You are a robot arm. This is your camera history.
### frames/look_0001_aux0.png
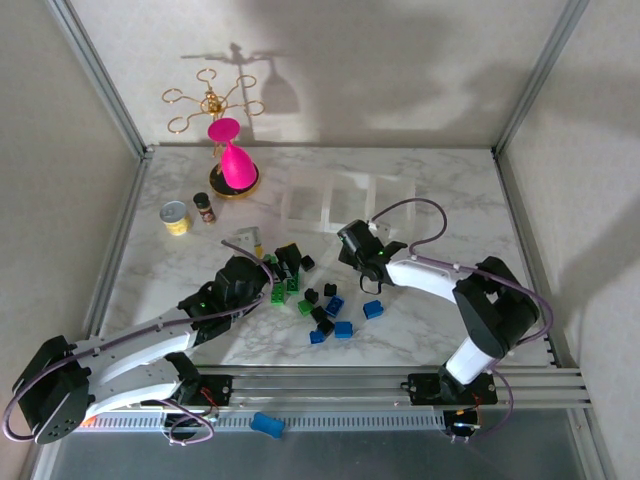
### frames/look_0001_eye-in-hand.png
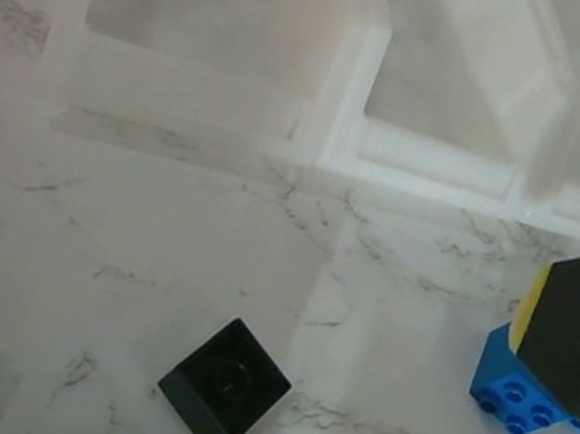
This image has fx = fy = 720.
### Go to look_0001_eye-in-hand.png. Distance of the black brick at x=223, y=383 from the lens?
Somewhere near 245 mm.

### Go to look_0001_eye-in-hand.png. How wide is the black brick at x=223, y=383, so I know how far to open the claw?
Something like 35 mm.

